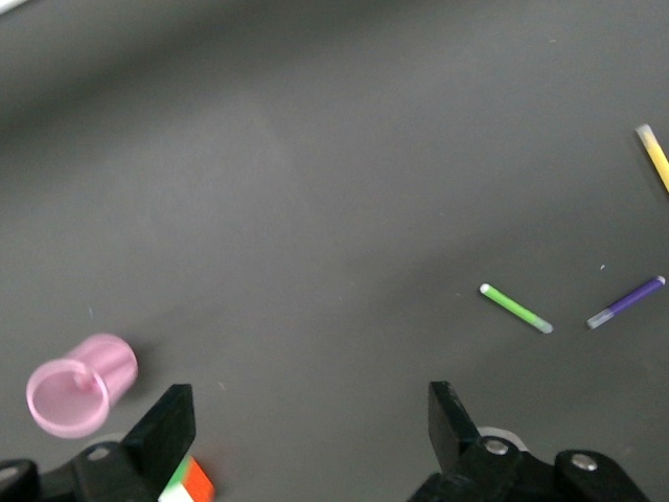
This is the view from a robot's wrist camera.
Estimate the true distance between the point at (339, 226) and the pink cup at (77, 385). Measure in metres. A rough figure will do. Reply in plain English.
The vector from the point at (339, 226) to the pink cup at (77, 385) has a length of 0.41 metres.
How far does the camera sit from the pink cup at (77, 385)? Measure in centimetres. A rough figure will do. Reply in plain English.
The pink cup at (77, 385) is at a depth of 53 centimetres.
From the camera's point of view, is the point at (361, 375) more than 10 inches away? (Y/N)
Y
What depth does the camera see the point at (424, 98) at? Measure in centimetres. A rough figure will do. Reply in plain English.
The z-distance from the camera to the point at (424, 98) is 56 centimetres.
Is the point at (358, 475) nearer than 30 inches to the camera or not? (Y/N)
Y
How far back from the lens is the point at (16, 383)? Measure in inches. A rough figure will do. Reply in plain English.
From the viewpoint of this photo, the point at (16, 383) is 22 inches away.
